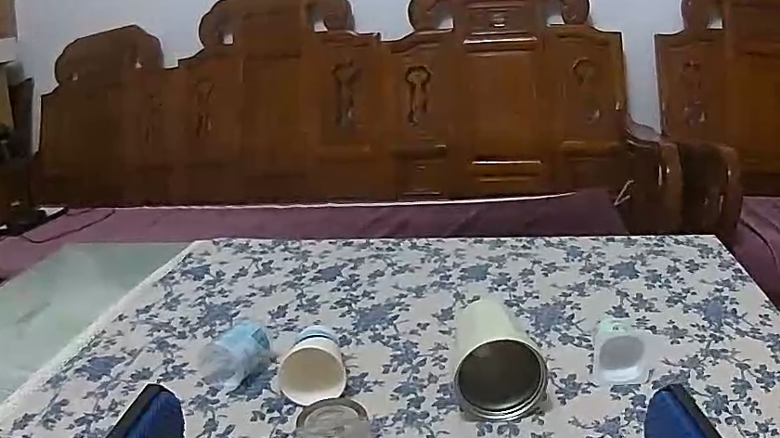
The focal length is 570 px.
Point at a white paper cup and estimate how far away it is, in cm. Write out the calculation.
Pixel: (311, 371)
Opposite edges: (277, 374), (342, 356)
Span in pixels = √((342 - 277)² + (374 - 356)²) = 67 px
True span ≈ 7.2 cm
Distance = focal length · true span / span in pixels = 570 · 7.2 / 67 = 61.3 cm
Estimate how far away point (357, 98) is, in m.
1.688
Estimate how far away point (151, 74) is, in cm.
181.2
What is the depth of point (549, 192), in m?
1.603
